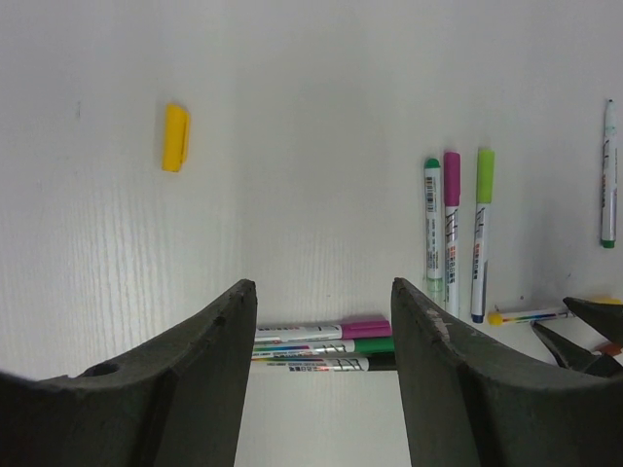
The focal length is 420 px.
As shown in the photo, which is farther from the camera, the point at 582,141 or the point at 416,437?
the point at 582,141

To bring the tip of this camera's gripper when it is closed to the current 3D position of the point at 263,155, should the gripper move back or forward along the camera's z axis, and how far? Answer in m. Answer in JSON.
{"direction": "forward", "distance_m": 0.144}

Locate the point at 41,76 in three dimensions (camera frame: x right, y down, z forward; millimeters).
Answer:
(-162, -94, 257)

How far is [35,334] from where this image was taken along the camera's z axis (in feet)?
0.897

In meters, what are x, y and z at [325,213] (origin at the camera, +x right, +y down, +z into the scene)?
(0.011, -0.015, 0.308)

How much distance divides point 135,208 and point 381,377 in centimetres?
22.3

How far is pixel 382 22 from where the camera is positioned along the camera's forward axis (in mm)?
300

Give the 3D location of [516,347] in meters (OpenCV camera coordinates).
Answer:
(0.182, 0.101, 0.363)

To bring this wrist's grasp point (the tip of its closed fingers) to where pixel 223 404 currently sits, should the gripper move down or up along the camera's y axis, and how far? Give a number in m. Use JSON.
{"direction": "down", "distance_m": 0.022}

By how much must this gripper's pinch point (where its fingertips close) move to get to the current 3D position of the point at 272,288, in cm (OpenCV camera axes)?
(-3.2, 2.1, 15.6)

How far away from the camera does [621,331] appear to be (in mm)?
296

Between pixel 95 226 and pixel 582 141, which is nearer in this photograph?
pixel 95 226

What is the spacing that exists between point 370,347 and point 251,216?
0.440 ft

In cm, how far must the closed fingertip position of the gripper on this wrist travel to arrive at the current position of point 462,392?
8.4

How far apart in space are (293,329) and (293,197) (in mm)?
96

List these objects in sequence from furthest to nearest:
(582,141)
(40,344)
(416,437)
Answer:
(582,141) → (40,344) → (416,437)

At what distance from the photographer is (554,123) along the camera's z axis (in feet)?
1.129

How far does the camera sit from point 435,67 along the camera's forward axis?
0.313 m

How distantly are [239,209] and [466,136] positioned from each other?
185 millimetres

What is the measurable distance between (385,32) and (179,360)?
0.290m

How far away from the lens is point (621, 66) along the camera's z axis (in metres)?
0.353

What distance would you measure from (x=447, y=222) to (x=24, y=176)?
0.950 ft

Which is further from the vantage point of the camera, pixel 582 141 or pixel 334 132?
pixel 582 141

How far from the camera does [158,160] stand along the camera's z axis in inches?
10.93

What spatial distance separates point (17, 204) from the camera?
0.262 m

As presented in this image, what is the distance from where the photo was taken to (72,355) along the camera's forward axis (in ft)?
0.919

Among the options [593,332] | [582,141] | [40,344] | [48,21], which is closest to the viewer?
[48,21]
